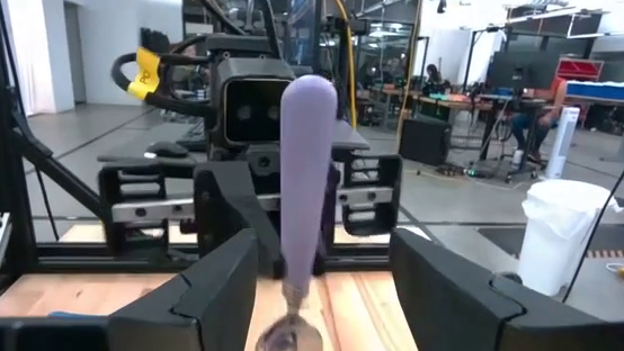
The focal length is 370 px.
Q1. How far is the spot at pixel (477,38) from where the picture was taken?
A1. 5.67 m

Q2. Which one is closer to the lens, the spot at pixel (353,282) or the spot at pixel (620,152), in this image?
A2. The spot at pixel (353,282)

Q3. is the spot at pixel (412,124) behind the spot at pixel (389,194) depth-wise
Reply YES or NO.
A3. YES

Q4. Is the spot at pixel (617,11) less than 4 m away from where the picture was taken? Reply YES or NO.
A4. NO

